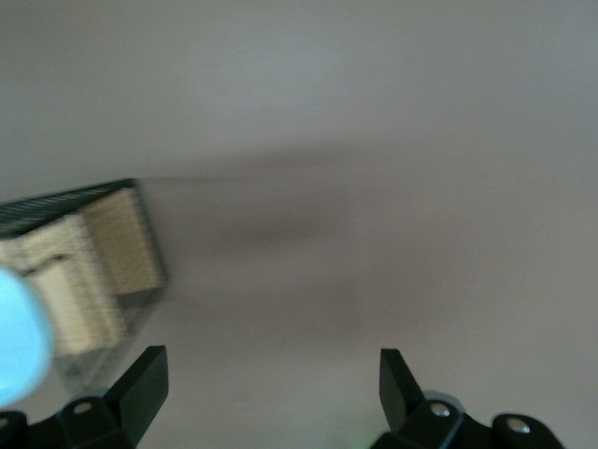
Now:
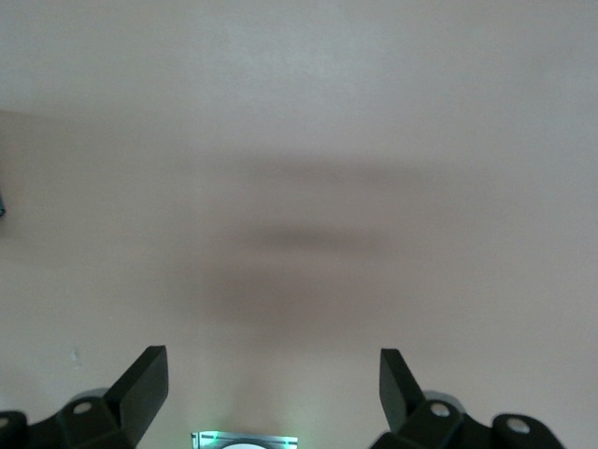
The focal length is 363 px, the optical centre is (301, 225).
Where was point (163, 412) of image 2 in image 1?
[325, 439]
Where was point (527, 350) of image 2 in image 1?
out of view
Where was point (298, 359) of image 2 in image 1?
[454, 360]
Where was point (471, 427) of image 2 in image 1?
on the gripper
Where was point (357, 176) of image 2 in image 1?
[502, 176]
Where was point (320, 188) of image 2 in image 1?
[470, 194]
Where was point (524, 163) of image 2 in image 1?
out of view
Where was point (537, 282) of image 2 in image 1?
out of view
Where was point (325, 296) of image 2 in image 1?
[478, 295]
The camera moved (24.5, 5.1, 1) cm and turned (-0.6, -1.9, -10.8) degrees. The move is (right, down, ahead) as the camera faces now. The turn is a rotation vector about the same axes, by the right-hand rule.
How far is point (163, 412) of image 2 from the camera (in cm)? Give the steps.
Match in image 1: (325, 439)
Lens distortion: small
Corrected for the turn = (325, 439) rotated by (0.6, 1.9, 10.8) degrees = (297, 436)
Shift in x = 297 - 163 = 134 px
Pixels from centre = 297 - 301 = -4 px
Depth = (focal length * move right - pixels from centre * move ahead) / shift = (363 * 24.5 - (-4) * 1) / 134 = (8893.5 - (-4)) / 134 = 8897.5 / 134 = 66.4 cm
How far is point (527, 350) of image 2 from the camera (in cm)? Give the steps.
Match in image 1: out of view, so can't triangulate
Depth by eye ~ 59.5 cm
